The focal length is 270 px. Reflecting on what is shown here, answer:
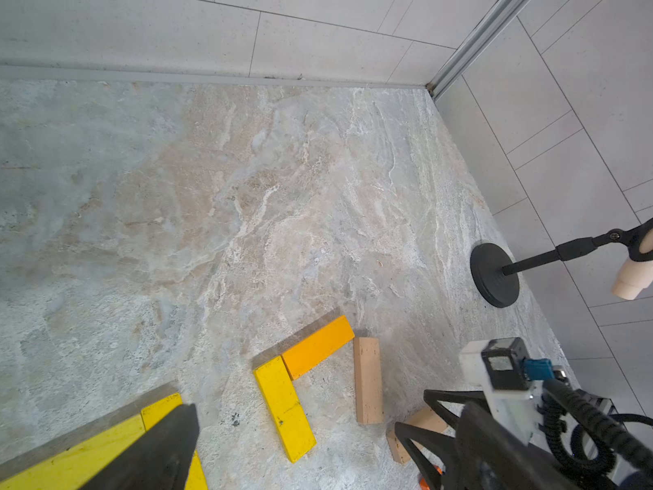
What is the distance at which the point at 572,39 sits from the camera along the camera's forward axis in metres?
0.48

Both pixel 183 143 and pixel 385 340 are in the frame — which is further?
pixel 385 340

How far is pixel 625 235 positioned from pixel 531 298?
0.22m

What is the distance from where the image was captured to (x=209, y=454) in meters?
0.24

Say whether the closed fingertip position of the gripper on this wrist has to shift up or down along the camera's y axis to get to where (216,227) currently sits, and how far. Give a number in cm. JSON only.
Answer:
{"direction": "up", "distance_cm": 7.2}

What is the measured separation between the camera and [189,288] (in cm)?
27.6

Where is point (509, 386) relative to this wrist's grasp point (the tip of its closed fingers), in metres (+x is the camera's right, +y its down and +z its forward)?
(0.149, 0.053, 0.125)

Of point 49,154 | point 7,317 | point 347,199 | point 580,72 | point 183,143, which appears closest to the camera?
point 7,317

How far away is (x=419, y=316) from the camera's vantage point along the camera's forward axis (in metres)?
0.40

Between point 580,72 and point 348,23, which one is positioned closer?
point 348,23

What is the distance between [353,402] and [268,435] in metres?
0.10

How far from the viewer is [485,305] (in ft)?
1.55

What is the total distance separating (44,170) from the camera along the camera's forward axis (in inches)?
10.12

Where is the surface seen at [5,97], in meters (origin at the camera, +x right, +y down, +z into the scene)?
(-0.304, -0.131, 0.264)

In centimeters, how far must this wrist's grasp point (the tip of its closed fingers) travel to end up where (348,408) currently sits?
24.5

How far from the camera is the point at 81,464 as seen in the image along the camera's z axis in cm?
19.3

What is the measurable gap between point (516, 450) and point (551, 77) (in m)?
0.66

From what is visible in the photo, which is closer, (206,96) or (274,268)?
(274,268)

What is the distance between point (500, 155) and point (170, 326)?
2.210ft

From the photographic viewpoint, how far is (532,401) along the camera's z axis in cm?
21.7

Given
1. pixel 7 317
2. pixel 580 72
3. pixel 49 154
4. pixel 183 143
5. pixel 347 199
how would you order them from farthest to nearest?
pixel 580 72 > pixel 347 199 > pixel 183 143 > pixel 49 154 > pixel 7 317

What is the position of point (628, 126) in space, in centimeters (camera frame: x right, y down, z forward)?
(48.4, -17.7, 44.6)

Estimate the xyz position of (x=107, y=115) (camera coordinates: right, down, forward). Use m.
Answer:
(-0.235, -0.130, 0.300)

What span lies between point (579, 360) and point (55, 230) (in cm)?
86.7

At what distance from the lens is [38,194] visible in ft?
0.82

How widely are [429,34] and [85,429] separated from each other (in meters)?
0.70

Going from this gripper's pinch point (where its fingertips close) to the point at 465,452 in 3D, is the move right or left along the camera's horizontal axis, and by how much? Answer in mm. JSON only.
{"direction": "right", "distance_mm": 42}
